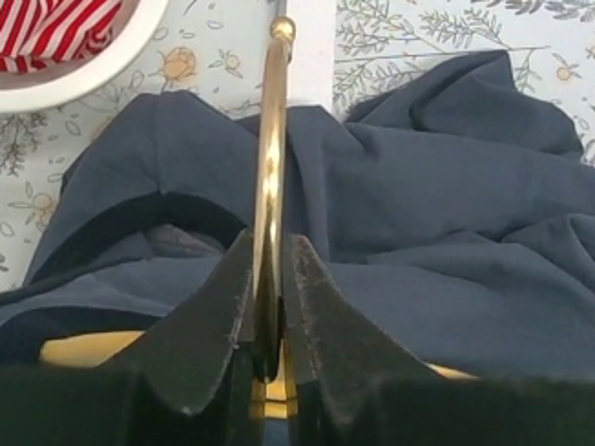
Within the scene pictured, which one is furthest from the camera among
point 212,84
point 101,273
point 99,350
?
point 212,84

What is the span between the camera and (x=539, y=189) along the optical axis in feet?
1.239

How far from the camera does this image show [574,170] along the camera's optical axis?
38.6 cm

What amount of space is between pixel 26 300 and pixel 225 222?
8.4 cm

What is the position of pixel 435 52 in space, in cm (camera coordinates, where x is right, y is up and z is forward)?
(8.2, 10.2, 42.1)

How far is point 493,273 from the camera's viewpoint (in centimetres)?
35.1

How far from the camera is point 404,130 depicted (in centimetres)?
37.3

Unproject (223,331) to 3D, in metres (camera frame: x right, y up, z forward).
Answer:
(-0.010, -0.014, 0.094)

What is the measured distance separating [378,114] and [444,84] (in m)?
0.042

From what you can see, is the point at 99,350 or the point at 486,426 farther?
the point at 99,350

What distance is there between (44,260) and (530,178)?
245 mm

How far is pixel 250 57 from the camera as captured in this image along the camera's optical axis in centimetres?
39.9

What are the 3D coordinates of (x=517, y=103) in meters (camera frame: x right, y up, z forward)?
(0.121, 0.066, 0.394)

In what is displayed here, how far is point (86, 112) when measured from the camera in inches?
14.97

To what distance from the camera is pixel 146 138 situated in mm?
304

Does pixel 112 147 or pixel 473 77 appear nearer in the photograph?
pixel 112 147

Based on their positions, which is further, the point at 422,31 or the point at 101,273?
the point at 422,31

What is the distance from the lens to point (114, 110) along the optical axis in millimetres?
383

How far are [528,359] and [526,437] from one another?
1.113ft

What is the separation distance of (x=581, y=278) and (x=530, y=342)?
0.135 ft

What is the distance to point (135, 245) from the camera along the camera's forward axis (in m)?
0.305

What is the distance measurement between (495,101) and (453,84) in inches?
0.97

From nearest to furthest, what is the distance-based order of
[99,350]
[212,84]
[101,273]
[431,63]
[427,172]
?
1. [99,350]
2. [101,273]
3. [427,172]
4. [212,84]
5. [431,63]
